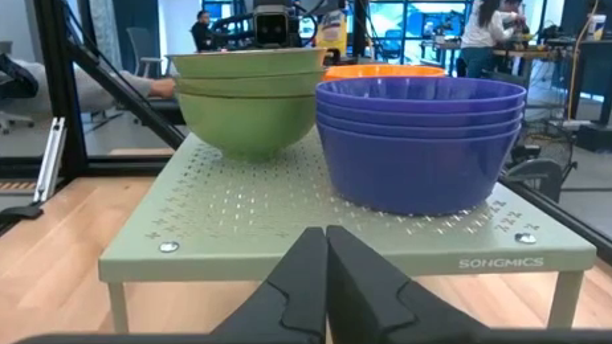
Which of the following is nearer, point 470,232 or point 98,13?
point 470,232

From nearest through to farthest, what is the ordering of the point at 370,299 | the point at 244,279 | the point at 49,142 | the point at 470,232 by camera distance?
the point at 370,299, the point at 244,279, the point at 470,232, the point at 49,142

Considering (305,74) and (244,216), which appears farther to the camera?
(305,74)

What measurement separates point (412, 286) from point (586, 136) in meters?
4.235

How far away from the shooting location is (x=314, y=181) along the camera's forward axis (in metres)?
0.295

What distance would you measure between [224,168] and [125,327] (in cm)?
14.2

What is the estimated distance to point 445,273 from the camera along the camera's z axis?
0.201 meters

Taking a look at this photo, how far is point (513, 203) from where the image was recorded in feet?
0.841

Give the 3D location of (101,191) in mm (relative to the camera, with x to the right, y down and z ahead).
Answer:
(-334, 31, 681)

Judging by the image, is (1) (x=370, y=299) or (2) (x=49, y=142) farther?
(2) (x=49, y=142)

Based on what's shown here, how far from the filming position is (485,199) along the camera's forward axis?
252 mm

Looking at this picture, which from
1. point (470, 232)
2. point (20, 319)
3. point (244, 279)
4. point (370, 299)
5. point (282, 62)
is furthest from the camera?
point (20, 319)

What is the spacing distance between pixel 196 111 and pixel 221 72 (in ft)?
0.132

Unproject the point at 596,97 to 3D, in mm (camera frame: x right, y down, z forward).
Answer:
(2789, -720, 4225)

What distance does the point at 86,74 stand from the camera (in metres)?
0.731

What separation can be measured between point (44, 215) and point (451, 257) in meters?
0.587

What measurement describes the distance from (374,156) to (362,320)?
0.509 ft

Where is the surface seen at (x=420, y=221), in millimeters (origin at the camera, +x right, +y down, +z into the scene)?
(60, 26, 231)

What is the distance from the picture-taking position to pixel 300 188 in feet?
0.925

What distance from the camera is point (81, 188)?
69.3cm

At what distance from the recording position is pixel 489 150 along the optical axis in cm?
22.3

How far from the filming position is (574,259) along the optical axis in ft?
0.670

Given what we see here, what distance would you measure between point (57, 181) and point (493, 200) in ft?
2.235
